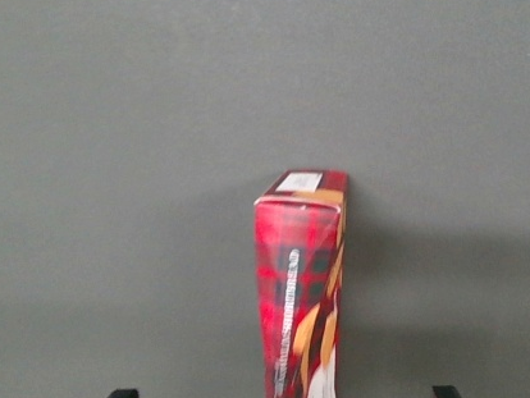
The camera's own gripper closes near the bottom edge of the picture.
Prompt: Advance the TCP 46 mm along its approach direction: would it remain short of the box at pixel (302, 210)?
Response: Yes

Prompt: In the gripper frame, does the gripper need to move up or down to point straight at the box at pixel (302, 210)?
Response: Up

